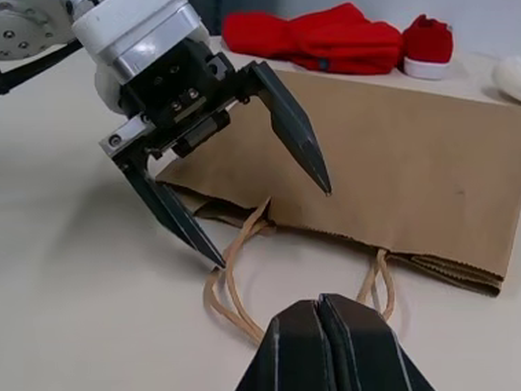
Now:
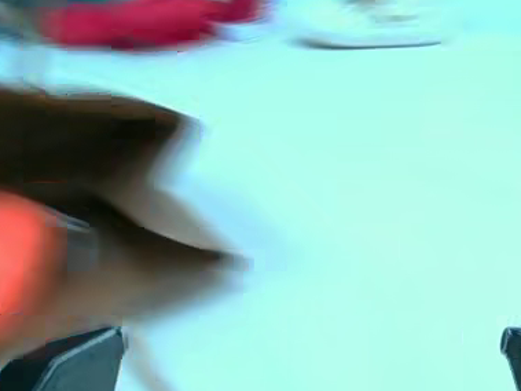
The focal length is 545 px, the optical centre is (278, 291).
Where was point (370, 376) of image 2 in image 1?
out of view
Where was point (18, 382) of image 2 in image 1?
on the gripper
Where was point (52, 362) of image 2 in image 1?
on the gripper
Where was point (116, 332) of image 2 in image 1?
on the gripper
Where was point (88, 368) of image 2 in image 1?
on the gripper
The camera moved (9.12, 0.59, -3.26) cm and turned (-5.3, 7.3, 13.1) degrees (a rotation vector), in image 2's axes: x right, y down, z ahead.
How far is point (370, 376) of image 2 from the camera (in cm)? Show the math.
In image 1: out of view, so can't triangulate
Depth by eye ≈ 20.0 cm
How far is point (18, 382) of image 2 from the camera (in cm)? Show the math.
In image 1: it moves with the camera, so can't triangulate
Depth by eye ≈ 7.1 cm
